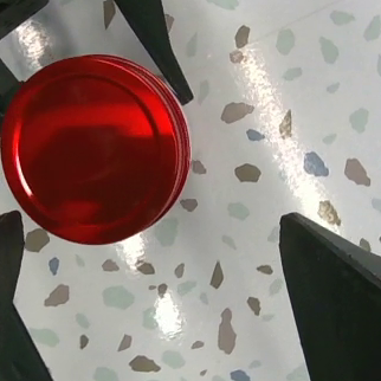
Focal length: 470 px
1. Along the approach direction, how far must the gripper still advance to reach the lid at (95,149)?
20 mm
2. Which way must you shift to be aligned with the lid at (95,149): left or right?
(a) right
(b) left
(b)
